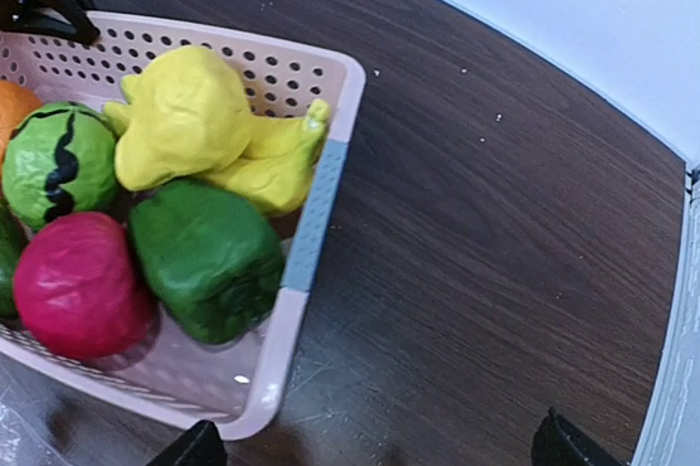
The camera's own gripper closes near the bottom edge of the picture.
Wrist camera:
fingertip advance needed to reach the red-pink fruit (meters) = 0.069
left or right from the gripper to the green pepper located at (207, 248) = left
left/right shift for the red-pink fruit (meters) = 0.133 to the left
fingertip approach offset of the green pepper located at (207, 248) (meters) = 0.101
